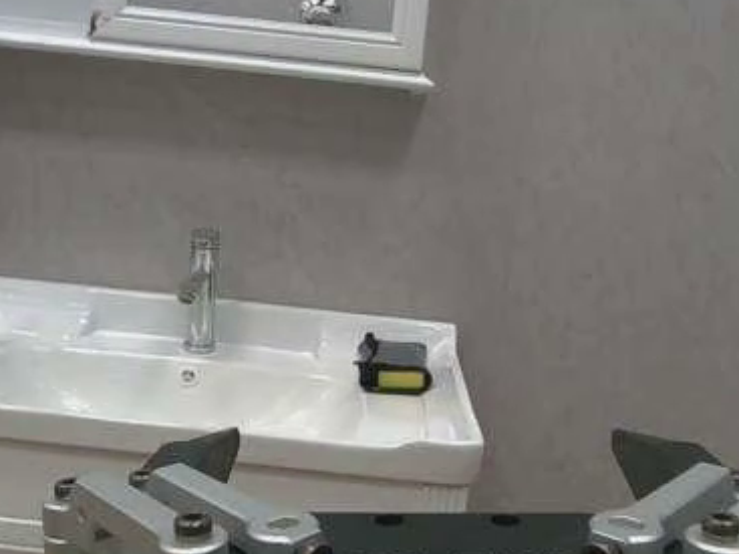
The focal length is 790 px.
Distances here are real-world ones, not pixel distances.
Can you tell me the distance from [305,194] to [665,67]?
0.604m

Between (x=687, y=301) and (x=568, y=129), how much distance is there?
34.9 cm

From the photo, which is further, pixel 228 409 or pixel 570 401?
pixel 570 401

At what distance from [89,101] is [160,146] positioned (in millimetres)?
129

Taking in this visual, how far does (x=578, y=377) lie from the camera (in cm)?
130.3

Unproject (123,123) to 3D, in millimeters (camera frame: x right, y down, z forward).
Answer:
(-388, -243, 1236)

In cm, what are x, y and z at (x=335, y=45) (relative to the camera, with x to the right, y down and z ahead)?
(-4.8, -33.0, 110.1)

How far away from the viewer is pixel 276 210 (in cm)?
125.8

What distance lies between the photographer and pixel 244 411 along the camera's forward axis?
117.2 centimetres

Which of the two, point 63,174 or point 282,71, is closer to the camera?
point 282,71

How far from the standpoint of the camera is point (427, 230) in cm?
126.0

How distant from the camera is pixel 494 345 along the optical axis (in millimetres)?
1296

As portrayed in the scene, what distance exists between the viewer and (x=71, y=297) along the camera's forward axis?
1.260 m

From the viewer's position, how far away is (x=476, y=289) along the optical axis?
1278mm

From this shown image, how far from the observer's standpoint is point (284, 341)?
1.267 metres

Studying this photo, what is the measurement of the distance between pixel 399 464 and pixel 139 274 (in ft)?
2.103

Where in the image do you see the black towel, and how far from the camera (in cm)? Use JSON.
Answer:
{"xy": [399, 367], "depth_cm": 111.0}
